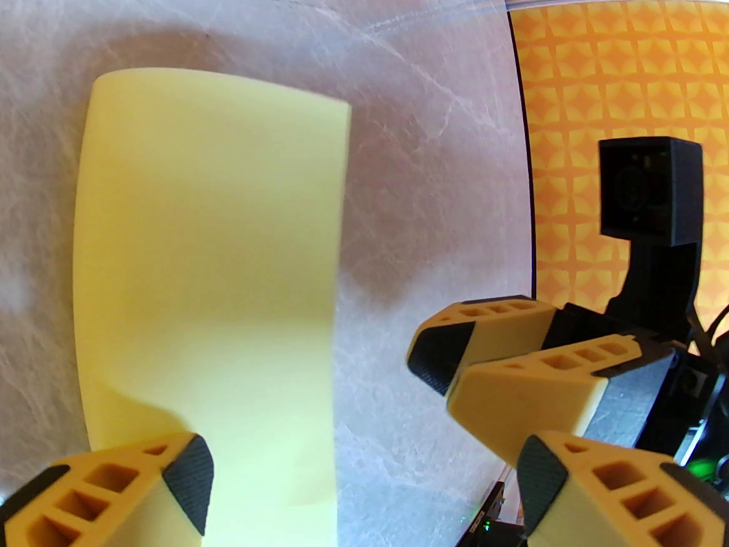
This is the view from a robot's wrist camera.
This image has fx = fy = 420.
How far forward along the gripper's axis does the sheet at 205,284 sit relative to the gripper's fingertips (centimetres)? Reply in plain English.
About 2.4 centimeters, forward only.
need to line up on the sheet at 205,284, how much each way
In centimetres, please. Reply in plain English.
Move the gripper 3.0 centimeters to the left and 2.9 centimeters up.
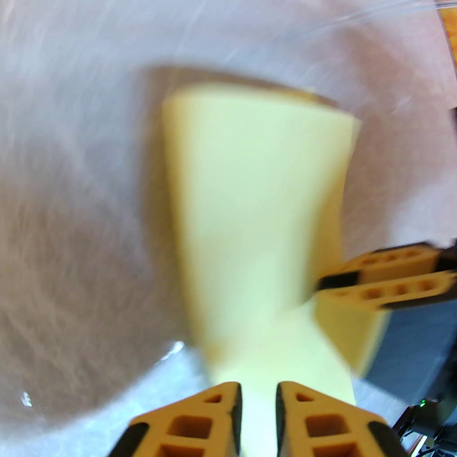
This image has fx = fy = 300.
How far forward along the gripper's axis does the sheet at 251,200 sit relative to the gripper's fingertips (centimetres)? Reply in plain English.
About 4.9 centimeters, forward only.
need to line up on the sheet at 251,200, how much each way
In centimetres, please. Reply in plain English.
Move the gripper 0.8 centimeters to the right and 4.3 centimeters up.
